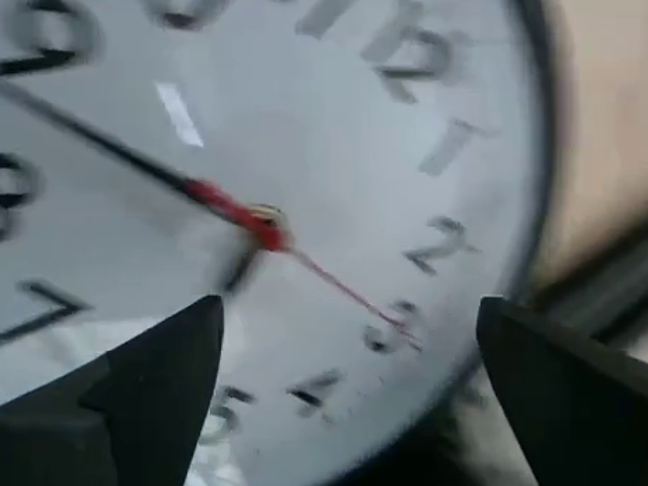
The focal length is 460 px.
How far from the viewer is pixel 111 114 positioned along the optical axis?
115 millimetres

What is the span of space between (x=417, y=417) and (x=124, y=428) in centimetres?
15.8

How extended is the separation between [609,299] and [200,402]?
0.22 metres

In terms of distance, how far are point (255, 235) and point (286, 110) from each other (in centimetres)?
4.0

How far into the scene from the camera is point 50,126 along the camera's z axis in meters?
0.11

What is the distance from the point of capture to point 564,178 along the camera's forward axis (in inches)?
7.87

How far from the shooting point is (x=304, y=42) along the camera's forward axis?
5.27 inches

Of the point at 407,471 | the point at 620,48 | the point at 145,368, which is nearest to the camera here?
the point at 145,368

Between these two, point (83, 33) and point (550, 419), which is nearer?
point (550, 419)

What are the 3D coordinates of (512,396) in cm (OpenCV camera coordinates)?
(3.8, 3.1, 9.3)

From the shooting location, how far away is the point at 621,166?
21.4 centimetres

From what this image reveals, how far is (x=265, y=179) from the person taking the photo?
14.1 cm

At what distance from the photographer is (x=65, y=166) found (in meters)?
0.11

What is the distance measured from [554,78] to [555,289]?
3.91 inches

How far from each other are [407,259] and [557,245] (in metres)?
0.09

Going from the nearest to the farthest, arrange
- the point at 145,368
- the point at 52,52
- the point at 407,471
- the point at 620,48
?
the point at 145,368 < the point at 52,52 < the point at 407,471 < the point at 620,48

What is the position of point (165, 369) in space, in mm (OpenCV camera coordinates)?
(-26, 20, 73)

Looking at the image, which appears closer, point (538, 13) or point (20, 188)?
point (20, 188)

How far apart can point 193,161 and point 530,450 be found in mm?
106

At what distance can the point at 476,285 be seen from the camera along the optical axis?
19.5 centimetres

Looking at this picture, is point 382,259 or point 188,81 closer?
point 188,81

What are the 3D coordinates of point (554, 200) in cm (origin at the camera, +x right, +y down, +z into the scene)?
(10.2, -1.9, 20.2)

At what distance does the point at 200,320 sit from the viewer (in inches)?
3.55
